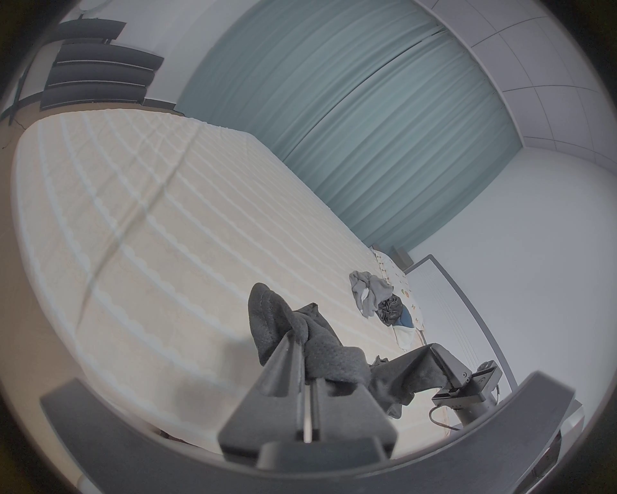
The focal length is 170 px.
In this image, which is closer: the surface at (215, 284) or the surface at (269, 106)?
The surface at (215, 284) is closer.
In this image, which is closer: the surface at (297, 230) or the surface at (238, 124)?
The surface at (297, 230) is closer.
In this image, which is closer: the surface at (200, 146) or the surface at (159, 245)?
The surface at (159, 245) is closer.
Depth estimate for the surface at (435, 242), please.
Roughly 60.4 in from the viewpoint.
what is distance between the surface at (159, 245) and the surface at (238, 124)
Straight line: 68.9 in.
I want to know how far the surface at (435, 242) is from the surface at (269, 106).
Straight line: 86.4 in.
